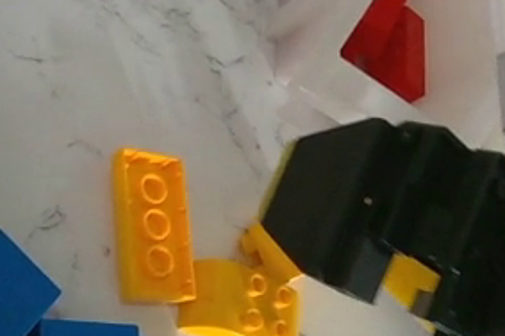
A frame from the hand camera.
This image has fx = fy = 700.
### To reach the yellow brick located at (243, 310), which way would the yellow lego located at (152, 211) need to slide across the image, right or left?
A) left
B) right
B) right

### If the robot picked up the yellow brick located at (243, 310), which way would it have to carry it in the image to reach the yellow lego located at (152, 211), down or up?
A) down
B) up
B) up

